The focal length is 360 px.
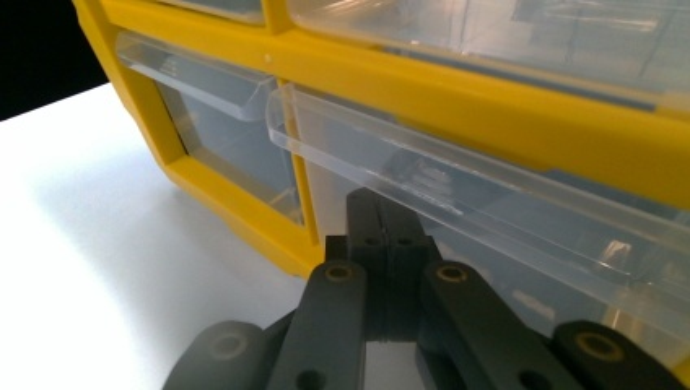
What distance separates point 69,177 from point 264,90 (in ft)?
0.76

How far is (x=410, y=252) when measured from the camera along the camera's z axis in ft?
0.26

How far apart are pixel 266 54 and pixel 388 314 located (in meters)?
0.08

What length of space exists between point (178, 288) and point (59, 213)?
0.396 feet

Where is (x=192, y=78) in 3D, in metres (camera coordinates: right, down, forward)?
(-0.059, -0.045, 0.137)

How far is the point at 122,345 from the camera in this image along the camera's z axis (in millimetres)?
161

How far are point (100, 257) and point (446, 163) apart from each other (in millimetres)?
212

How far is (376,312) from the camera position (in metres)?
0.08

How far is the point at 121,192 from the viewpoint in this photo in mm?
244

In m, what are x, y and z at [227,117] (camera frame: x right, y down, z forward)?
(-0.057, -0.037, 0.170)

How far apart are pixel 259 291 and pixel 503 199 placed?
14.0 centimetres

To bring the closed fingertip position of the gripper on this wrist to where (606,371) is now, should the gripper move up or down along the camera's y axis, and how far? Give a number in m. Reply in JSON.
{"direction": "down", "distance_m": 0.019}

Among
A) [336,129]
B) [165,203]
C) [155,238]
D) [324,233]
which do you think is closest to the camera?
[336,129]

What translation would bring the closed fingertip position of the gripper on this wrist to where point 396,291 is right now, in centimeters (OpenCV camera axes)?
(0.3, 1.6, -3.2)

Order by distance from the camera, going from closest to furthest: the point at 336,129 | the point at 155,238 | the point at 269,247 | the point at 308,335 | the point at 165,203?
the point at 308,335
the point at 336,129
the point at 269,247
the point at 155,238
the point at 165,203

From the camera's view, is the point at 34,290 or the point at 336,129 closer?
the point at 336,129

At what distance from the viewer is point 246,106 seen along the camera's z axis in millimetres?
116

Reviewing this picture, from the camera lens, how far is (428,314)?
0.07 m

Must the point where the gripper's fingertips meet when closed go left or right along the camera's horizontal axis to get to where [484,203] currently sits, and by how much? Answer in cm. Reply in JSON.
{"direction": "right", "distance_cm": 1.9}

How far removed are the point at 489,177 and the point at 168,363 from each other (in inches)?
6.14

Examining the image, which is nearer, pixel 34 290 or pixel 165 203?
pixel 34 290

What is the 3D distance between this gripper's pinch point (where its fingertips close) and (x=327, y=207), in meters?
0.03

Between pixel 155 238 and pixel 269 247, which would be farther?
pixel 155 238

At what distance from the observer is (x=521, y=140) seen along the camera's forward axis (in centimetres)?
6.9

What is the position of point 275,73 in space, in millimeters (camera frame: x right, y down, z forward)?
(-21, -37, 108)

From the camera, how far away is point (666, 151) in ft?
0.18

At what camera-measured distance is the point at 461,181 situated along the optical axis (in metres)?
0.07
